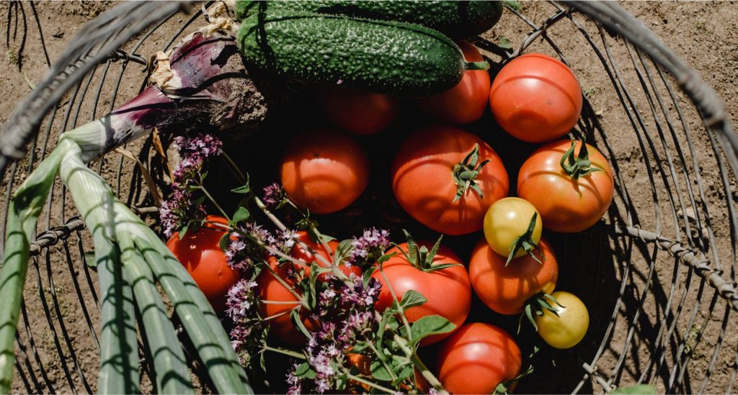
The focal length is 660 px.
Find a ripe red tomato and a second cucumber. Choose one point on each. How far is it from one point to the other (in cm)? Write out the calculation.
Ripe red tomato: pixel (439, 183), depth ≈ 42.3 cm
Second cucumber: pixel (352, 52), depth ≈ 38.9 cm
Gap across the image ≈ 9.4 cm
Depth gap = 42.3 - 38.9 = 3.4 cm
Straight-line distance = √(gap across the image² + depth gap²) = √(9.4² + 3.4²) = 10.0 cm
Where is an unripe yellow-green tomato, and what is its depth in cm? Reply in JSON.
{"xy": [510, 224], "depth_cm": 40.2}
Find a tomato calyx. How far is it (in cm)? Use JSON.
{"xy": [423, 255], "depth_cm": 42.8}
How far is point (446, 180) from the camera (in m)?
0.42
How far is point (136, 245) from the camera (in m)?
0.36
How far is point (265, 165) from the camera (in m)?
0.48
